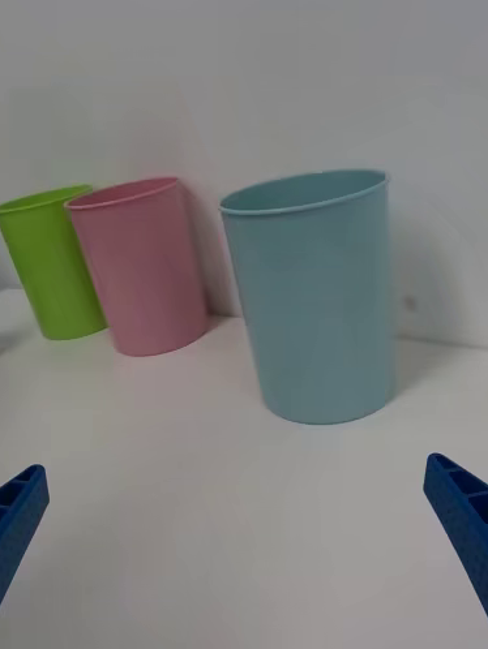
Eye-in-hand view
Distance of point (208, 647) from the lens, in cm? 33.2 centimetres
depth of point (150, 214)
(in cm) 62.6 centimetres
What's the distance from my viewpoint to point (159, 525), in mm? 429 millimetres
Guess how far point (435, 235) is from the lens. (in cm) 53.8 centimetres
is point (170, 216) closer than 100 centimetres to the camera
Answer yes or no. yes
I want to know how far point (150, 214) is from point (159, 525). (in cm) 36.6 centimetres
